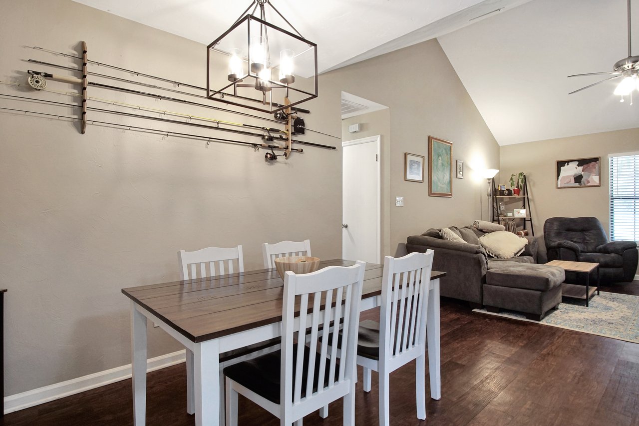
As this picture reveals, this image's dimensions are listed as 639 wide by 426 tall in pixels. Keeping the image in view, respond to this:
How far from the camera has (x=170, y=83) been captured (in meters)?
2.42

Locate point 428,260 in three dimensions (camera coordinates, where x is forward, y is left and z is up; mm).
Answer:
(1791, -560, -245)

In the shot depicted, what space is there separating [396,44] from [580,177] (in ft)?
14.2

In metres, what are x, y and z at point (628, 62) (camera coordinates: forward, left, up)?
(3.33, -2.97, 1.45)

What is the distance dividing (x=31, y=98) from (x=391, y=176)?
11.0ft

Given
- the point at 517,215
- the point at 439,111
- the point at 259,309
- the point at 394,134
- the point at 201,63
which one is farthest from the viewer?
the point at 517,215

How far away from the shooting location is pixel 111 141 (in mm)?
2182

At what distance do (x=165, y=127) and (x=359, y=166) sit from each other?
2.65m

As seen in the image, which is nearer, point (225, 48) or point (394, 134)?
point (225, 48)

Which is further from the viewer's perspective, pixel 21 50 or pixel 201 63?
pixel 201 63

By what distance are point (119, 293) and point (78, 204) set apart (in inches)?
24.1

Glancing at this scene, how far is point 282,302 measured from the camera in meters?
1.33

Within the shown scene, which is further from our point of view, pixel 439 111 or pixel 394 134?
pixel 439 111

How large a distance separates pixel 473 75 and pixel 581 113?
1.72m

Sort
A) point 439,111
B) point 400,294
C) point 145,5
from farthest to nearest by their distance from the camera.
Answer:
point 439,111
point 145,5
point 400,294

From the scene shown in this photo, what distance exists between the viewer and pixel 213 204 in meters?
2.63

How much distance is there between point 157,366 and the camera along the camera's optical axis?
239cm

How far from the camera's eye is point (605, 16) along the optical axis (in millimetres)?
3898

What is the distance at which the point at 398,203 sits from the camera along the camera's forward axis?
4.30 m

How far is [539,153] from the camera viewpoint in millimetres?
6082

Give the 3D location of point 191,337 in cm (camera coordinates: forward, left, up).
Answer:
(108, 40, -39)

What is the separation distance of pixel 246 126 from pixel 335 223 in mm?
1342

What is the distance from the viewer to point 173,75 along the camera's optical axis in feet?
8.02
